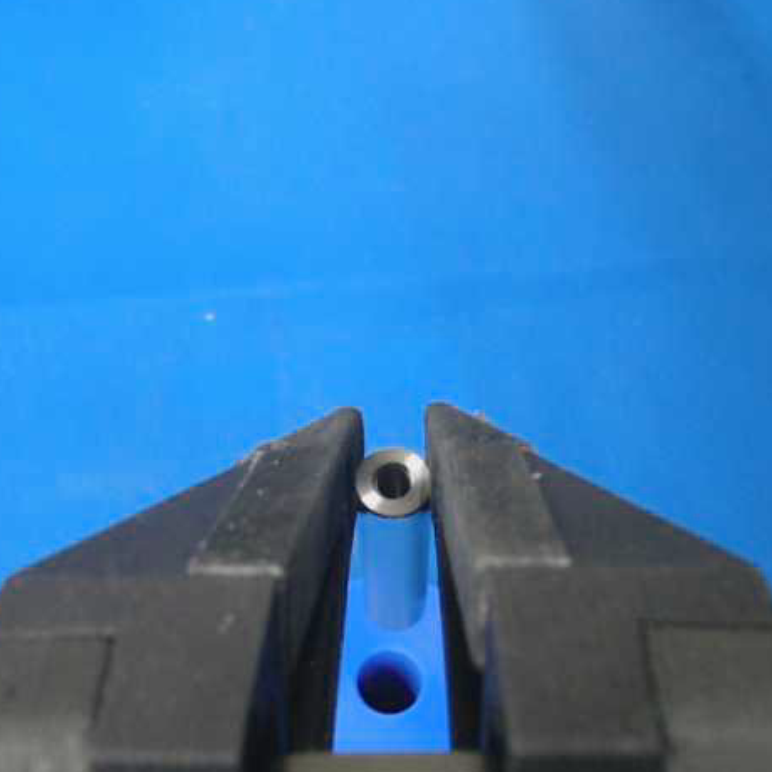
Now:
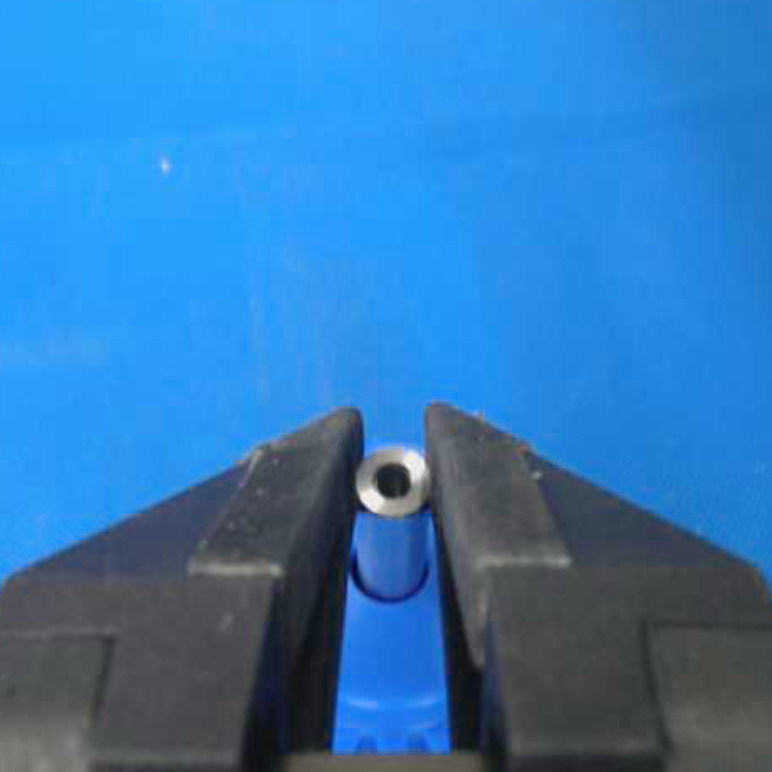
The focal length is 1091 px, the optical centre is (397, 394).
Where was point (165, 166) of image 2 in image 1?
[209, 316]
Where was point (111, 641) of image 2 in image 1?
on the gripper
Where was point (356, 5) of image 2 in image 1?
[377, 168]
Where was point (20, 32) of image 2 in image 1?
[83, 193]
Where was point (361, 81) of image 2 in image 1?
[381, 237]
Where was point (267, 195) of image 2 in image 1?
[298, 342]
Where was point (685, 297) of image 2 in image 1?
[665, 436]
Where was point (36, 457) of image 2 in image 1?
hidden
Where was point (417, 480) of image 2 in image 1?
moved
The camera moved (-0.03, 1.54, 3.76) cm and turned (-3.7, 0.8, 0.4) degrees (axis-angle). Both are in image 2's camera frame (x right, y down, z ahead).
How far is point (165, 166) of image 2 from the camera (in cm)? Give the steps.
Same point in image 1: (209, 316)
Lens distortion: small
Corrected for the turn = (209, 316) rotated by (3.7, -0.8, -0.4) degrees = (191, 246)
Shift in y = 246 − 166 = 80 px
Pixels from centre = 246 − 394 = -148 px
Depth = (focal length × move down − pixels from centre × move ahead) ÷ shift = (1091 × 1.54 − (-148) × 3.76) ÷ 80 = (1680.14 − (-556.48)) ÷ 80 = 2236.62 ÷ 80 = 28.0 cm
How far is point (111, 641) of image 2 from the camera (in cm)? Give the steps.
Same point in image 1: it moves with the camera, so can't triangulate
Estimated depth ≈ 7.0 cm
